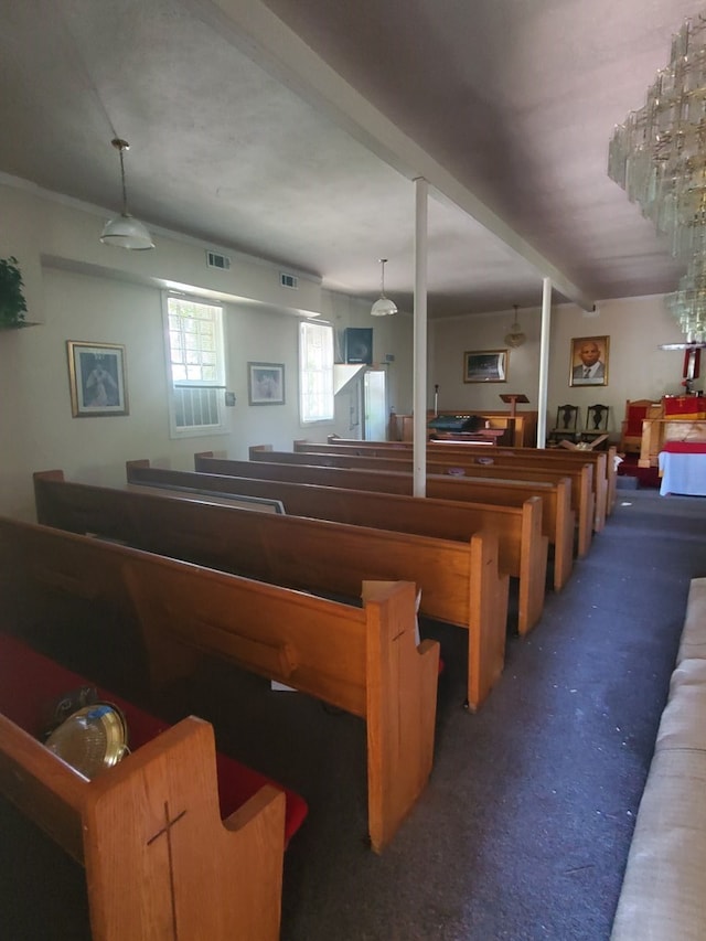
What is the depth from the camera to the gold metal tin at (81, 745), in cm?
100.8
